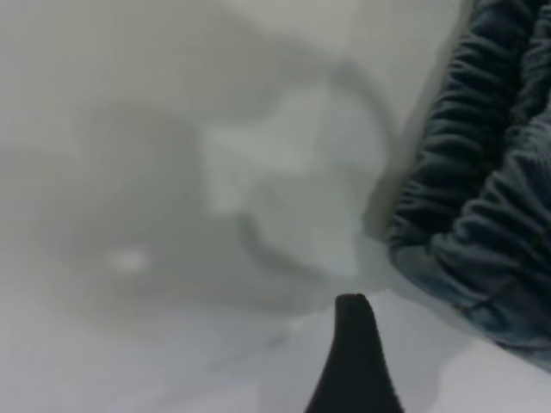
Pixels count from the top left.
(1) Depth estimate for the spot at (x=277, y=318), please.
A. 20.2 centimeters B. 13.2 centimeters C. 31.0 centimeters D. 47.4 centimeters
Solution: B
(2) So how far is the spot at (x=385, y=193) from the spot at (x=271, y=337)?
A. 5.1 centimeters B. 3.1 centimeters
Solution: A
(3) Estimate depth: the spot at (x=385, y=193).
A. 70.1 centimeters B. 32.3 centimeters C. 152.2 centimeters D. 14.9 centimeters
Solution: D
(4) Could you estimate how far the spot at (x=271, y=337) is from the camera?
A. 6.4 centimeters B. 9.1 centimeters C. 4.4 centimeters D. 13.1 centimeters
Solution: D
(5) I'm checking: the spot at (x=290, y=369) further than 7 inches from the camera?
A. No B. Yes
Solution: A
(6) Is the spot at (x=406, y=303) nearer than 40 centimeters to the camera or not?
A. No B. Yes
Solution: B
